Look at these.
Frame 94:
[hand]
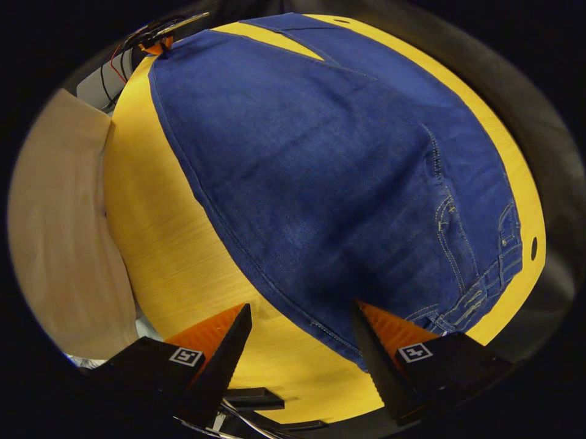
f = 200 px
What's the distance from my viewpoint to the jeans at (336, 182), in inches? Maybe 5.5 in.
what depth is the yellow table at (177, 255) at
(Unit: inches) It's about 5.6 in away.
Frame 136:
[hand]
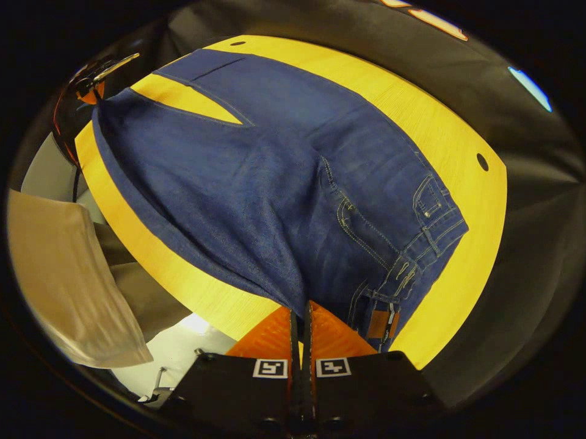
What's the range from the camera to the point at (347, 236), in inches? Estimated at 9.3 in.
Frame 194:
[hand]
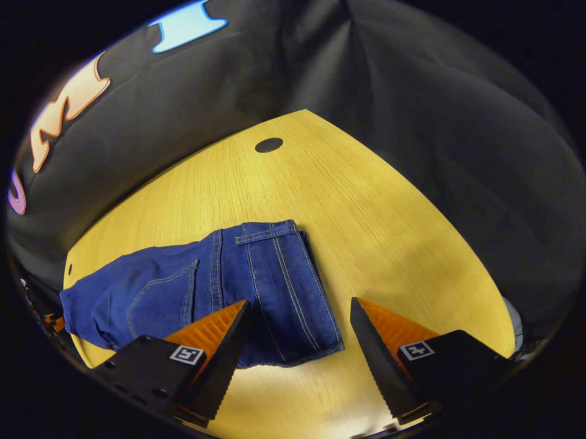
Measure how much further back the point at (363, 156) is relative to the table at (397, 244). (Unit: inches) That's about 3.9 in.
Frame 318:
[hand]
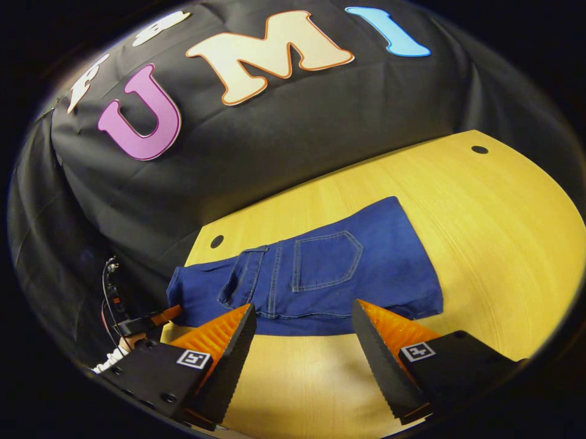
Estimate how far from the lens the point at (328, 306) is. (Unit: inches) Roughly 9.9 in from the viewpoint.
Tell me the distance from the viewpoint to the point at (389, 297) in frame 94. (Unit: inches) The point at (389, 297) in frame 94 sits about 5.2 in away.
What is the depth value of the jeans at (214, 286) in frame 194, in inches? Close to 6.5 in.
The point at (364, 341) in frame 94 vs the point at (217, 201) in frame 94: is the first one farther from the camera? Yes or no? No.
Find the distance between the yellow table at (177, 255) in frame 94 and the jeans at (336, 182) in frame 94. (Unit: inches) Somewhere around 5.7 in.
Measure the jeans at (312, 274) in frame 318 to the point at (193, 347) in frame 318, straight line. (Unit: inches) It comes to 9.7 in.
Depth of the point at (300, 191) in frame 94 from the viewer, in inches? Maybe 5.5 in.
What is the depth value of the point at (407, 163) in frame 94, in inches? Maybe 5.4 in.
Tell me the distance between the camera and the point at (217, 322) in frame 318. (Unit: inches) 4.3 in, roughly.
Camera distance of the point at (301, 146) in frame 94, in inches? I'd say 5.5 in.
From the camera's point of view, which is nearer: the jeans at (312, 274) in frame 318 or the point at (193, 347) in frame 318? The point at (193, 347) in frame 318.
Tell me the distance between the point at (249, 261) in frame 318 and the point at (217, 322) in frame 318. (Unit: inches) Around 10.7 in.
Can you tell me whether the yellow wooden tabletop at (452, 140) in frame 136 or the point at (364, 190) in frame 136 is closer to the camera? Looks like the point at (364, 190) in frame 136.
